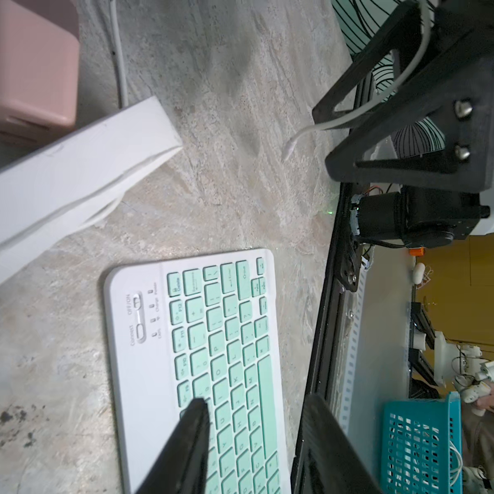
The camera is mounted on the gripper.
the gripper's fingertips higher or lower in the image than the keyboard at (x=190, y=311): lower
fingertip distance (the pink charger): 146 millimeters
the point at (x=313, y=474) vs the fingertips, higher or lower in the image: lower
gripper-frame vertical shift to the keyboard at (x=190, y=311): down by 29 millimeters
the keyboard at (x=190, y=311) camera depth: 186 millimeters
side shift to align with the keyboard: left by 43 millimeters
